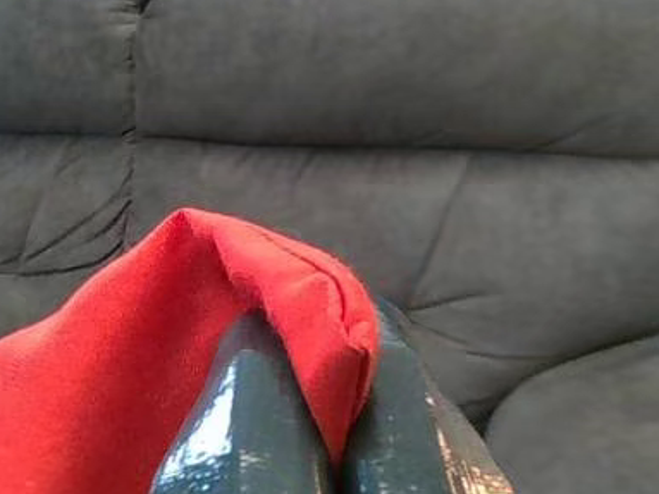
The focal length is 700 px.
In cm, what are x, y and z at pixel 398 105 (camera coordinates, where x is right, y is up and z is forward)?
(7.7, 16.4, 82.9)

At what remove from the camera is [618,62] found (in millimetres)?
797

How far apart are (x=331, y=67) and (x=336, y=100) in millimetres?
38

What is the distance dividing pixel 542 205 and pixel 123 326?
77.7 cm

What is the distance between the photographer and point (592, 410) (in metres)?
0.721

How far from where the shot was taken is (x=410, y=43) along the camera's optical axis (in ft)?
2.660

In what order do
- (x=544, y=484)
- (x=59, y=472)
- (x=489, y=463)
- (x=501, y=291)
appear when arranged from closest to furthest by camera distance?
1. (x=489, y=463)
2. (x=59, y=472)
3. (x=544, y=484)
4. (x=501, y=291)

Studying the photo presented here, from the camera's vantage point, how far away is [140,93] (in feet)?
2.904

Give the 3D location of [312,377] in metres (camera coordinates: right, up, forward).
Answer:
(-0.002, -0.012, 0.065)

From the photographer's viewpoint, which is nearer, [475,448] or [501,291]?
[475,448]

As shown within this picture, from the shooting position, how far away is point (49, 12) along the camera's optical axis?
866 millimetres

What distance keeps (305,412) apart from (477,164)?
31.70 inches

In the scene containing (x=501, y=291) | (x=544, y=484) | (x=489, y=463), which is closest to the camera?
(x=489, y=463)

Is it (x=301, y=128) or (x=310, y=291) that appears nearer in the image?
(x=310, y=291)

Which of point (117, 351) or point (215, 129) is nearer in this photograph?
point (117, 351)

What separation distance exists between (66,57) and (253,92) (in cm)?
25.4

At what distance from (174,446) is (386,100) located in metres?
0.796

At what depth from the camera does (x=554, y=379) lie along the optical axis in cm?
79.9

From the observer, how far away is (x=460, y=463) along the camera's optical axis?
0.205ft

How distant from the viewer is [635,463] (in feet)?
2.054

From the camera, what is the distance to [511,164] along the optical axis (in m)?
0.838

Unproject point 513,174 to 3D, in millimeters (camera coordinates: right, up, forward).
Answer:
(208, 83, 835)

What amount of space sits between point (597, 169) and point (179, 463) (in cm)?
83.9
